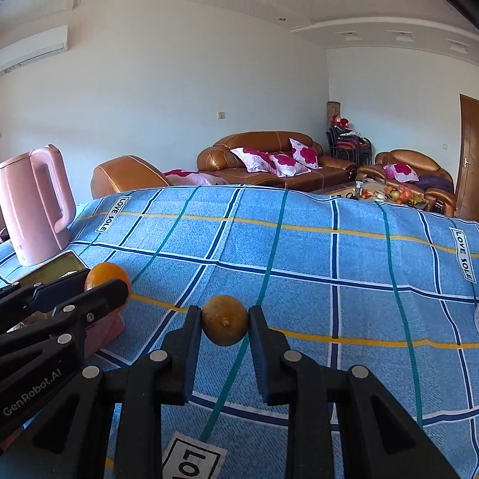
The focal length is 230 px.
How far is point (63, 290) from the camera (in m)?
0.130
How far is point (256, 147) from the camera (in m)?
2.453
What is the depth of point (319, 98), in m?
3.088
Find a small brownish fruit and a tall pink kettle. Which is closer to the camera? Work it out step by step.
Small brownish fruit: at (224, 318), depth ≈ 10.9 cm
Tall pink kettle: at (36, 202), depth ≈ 30.6 cm
Compare the depths: 10.9 < 30.6
Closer to the camera: small brownish fruit
